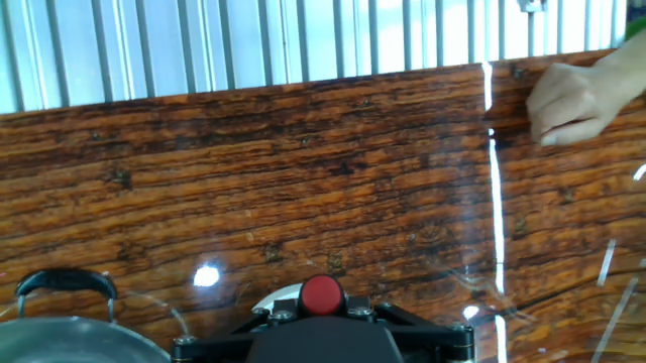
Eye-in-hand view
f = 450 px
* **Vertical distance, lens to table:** 0.49 m
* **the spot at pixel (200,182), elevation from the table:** 0.00 m
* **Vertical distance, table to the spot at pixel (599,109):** 0.06 m
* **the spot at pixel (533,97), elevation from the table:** 0.02 m
